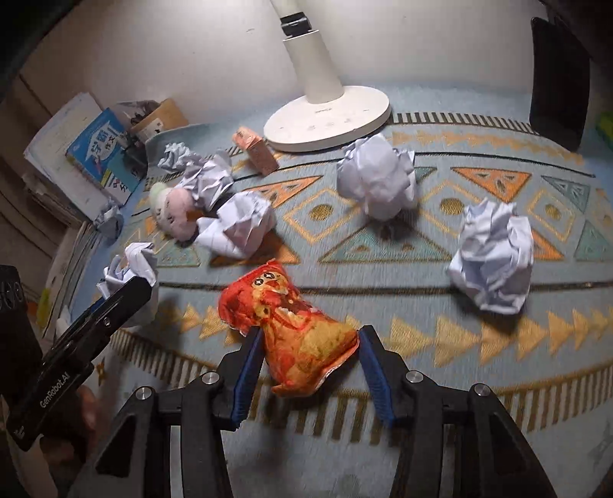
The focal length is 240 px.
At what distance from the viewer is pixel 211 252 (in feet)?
0.643

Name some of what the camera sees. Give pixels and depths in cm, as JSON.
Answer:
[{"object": "snack bag", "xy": [291, 326], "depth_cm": 10.7}]

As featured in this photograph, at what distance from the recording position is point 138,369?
0.167m

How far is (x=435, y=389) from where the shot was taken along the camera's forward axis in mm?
66

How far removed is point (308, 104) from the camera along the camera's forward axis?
249 millimetres

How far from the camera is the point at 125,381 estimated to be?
167mm

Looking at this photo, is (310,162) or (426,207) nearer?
(426,207)

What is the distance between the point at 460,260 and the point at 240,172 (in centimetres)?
23.5

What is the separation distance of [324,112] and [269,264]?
0.196 m

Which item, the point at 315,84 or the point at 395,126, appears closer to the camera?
the point at 395,126

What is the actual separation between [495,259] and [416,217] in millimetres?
72

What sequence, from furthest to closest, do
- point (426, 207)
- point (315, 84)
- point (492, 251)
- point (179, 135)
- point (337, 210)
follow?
point (179, 135)
point (315, 84)
point (337, 210)
point (426, 207)
point (492, 251)

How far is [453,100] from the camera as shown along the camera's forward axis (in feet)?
0.640

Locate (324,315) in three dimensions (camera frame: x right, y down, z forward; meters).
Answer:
(0.008, 0.022, 0.115)

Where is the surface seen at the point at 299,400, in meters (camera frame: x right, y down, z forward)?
(-0.005, 0.072, 0.117)

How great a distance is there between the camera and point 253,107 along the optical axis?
1.044 feet

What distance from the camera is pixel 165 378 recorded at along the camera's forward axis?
0.153 meters

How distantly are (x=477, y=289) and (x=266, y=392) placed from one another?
128 millimetres
